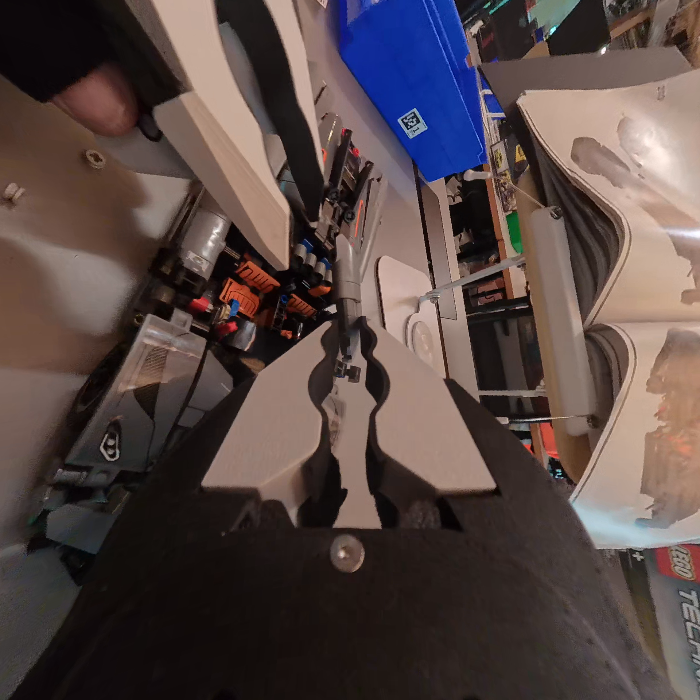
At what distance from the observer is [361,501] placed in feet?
0.885

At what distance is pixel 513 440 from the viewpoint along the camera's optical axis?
0.245 ft

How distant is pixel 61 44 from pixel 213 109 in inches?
1.42

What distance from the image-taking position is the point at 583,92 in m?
0.306

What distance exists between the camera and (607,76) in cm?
33.2

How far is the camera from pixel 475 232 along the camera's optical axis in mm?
2035

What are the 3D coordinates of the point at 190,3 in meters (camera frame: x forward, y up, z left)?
(0.072, 0.084, 0.039)

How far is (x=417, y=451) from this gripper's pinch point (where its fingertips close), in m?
0.092

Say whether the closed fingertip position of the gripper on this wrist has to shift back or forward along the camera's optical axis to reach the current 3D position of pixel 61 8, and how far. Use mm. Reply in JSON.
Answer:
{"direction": "back", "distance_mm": 84}

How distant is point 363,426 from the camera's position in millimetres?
289

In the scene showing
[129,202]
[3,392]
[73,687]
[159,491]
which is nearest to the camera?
[73,687]

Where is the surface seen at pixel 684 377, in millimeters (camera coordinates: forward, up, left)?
(239, -22, -273)

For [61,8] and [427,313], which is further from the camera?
[427,313]

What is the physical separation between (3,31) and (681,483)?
0.467 m

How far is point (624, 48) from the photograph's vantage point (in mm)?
4879

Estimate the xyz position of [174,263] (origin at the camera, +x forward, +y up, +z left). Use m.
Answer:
(0.121, 0.036, 0.072)

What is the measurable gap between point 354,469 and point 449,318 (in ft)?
1.206

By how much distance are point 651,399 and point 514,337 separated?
1.083 meters

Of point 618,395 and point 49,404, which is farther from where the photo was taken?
point 618,395

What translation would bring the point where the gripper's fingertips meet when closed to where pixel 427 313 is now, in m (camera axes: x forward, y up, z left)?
(0.294, 0.040, -0.117)

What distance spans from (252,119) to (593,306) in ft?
0.959

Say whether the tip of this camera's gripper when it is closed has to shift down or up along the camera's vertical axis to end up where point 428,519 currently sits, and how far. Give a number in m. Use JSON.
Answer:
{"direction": "down", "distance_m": 0.048}

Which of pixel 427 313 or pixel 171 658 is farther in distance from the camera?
pixel 427 313

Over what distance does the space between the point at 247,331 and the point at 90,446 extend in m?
0.076

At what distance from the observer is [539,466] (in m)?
0.069

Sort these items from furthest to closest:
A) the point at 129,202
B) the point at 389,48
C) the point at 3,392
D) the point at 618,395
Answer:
the point at 389,48, the point at 618,395, the point at 129,202, the point at 3,392

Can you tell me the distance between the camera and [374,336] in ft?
0.383
